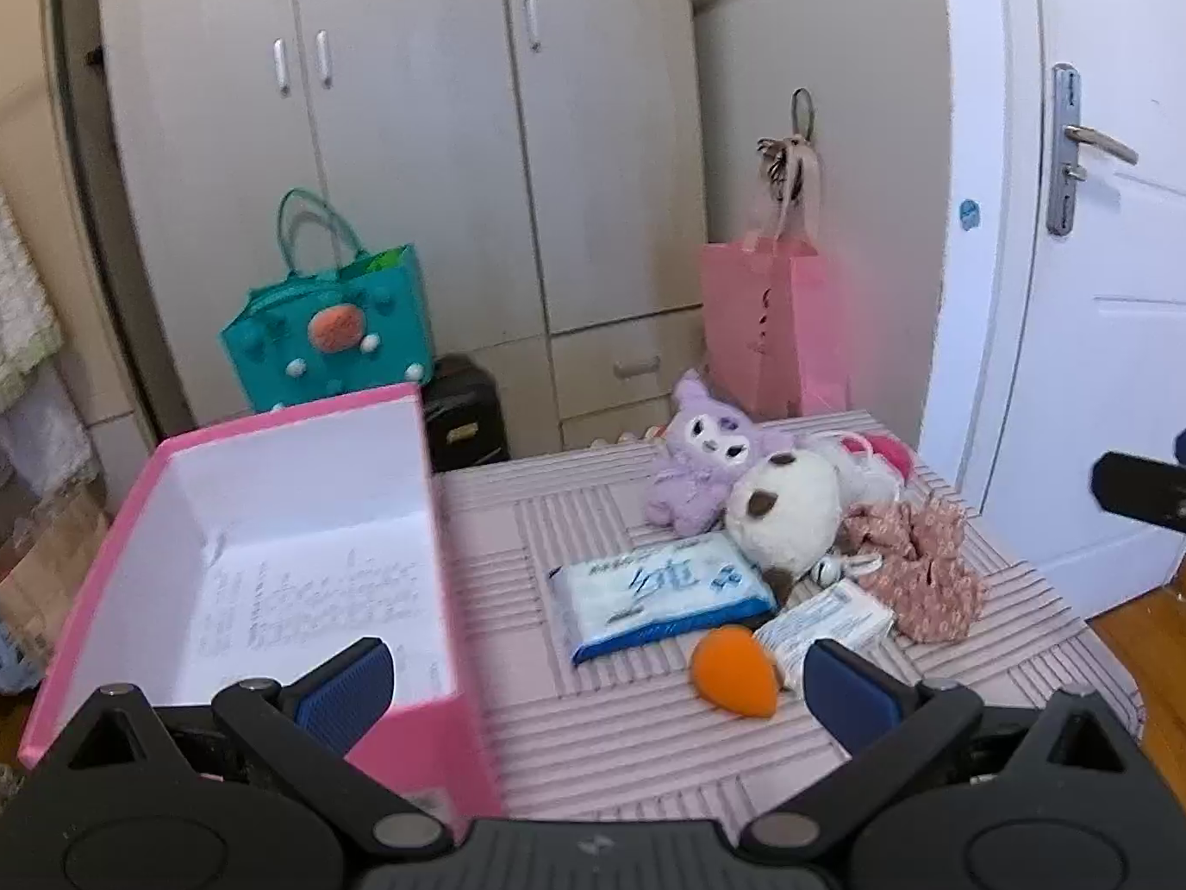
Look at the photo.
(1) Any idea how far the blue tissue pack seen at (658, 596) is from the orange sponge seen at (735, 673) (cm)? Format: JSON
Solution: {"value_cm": 7.3}
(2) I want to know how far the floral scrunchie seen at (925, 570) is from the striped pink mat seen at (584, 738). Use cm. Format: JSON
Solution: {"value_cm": 22.9}
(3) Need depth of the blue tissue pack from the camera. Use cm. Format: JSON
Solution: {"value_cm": 37.7}
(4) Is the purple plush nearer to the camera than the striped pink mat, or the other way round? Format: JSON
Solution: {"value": "striped pink mat"}
